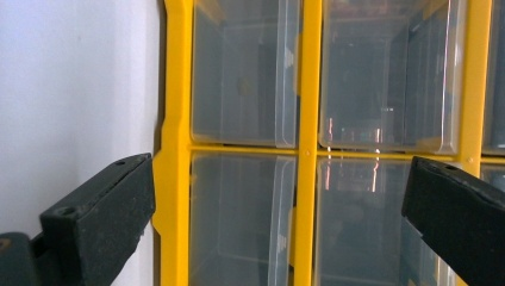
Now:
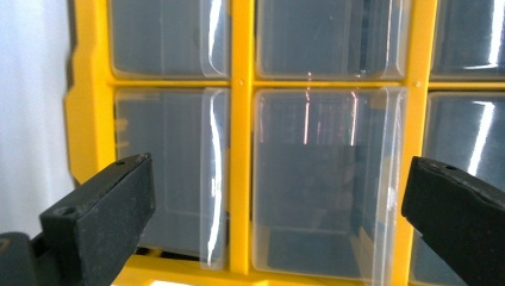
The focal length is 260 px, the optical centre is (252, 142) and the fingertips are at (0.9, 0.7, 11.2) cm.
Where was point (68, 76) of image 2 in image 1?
[156, 143]
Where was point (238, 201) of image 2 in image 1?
[302, 255]
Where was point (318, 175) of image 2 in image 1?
[375, 235]
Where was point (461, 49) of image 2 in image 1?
out of view
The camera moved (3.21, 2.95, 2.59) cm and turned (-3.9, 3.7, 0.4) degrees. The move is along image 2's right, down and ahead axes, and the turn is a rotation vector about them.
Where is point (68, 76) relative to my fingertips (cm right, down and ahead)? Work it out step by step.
Same point in image 1: (156, 143)
Lens distortion: small
With the camera's turn undone = (156, 143) rotated by (3.9, -3.7, -0.4) degrees = (136, 126)
Disparity in x = 136 - 68 = 68 px
Pixels from centre = 136 - 252 = -116 px
Depth = (focal length * move right - pixels from centre * move ahead) / disparity = (260 * 3.21 - (-116) * 2.59) / 68 = (834.6 - (-300.44)) / 68 = 1135.04 / 68 = 16.7 cm
Right of the camera = (x - centre x) * depth / focal length = (68 - 252) * 16.7 / 260 = -11.8 cm
Down from the camera = (y - centre y) * depth / focal length = (76 - 142) * 16.7 / 260 = -4.2 cm
From the fingertips = (right, down, depth) - fingertips = (-11.8, -4.2, 16.7) - (0.9, 0.7, 11.2) = (-12.7, -4.9, 5.5) cm
Between the fingers? no
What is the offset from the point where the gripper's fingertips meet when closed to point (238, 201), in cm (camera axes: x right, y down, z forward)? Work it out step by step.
Same point in image 1: (302, 255)
Lens distortion: small
With the camera's turn undone = (302, 255) rotated by (3.9, -3.7, -0.4) degrees = (284, 233)
Disparity in x = 284 - 238 = 46 px
Pixels from centre = 284 - 252 = 32 px
Depth = (focal length * move right - pixels from centre * move ahead) / disparity = (260 * 3.21 - 32 * 2.59) / 46 = (834.6 - 82.88) / 46 = 751.72 / 46 = 16.3 cm
Right of the camera = (x - centre x) * depth / focal length = (238 - 252) * 16.3 / 260 = -0.9 cm
Down from the camera = (y - centre y) * depth / focal length = (201 - 142) * 16.3 / 260 = 3.7 cm
From the fingertips = (right, down, depth) - fingertips = (-0.9, 3.7, 16.3) - (0.9, 0.7, 11.2) = (-1.8, 3.0, 5.1) cm
Between the fingers? no
